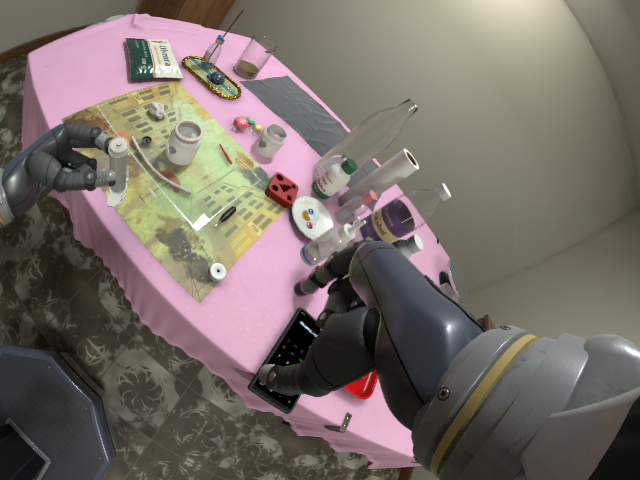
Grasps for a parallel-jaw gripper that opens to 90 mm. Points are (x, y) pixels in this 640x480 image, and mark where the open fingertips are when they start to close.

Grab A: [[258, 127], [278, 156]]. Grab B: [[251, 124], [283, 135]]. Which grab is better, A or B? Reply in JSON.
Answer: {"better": "A", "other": "misses"}

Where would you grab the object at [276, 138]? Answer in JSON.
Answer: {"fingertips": [[252, 138], [286, 150]]}

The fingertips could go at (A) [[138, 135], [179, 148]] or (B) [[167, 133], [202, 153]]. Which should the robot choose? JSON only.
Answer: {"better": "B", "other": "finger_hits_object"}

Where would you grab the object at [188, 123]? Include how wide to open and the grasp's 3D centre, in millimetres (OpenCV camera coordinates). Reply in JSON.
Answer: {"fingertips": [[164, 135], [204, 149]], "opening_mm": 77, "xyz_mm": [-228, -165, 350]}

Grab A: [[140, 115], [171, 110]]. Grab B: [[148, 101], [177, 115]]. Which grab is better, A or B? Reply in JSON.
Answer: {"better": "A", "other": "slips"}

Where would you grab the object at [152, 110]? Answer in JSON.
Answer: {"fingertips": [[141, 106], [171, 121]]}

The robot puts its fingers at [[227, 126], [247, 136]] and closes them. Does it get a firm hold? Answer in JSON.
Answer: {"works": false, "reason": "misses"}

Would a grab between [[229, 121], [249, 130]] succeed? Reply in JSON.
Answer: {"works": true}

